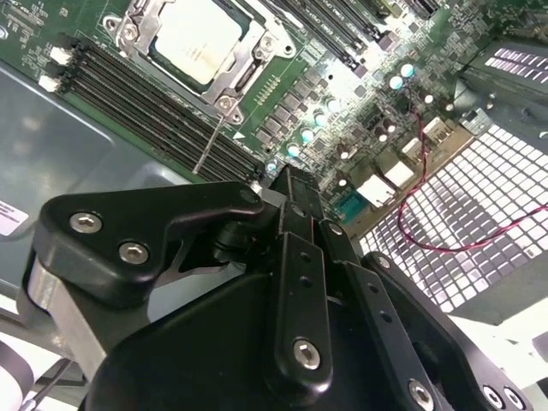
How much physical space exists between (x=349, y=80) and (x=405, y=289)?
6.19 inches

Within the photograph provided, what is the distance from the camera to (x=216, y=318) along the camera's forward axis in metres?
0.07

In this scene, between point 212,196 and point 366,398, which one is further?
point 212,196

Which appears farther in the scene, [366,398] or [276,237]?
[276,237]

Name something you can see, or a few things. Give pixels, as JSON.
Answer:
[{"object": "red wire", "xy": [446, 250]}]

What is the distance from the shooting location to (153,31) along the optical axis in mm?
202

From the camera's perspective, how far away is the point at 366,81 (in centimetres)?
22.3

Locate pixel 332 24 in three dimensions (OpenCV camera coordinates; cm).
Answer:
(3.6, -10.8, 20.4)

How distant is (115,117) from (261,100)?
4.07 inches

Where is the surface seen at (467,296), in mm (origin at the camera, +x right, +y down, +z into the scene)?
(90, 43, 154)

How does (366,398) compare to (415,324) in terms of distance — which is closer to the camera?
(366,398)

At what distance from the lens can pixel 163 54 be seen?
0.21 m

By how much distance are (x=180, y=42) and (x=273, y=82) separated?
0.205ft

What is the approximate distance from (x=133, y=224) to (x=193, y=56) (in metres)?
0.16

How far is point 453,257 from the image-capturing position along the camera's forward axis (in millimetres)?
171

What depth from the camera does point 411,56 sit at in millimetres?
214

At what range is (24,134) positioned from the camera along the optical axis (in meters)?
0.23

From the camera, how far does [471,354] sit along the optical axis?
0.296 feet
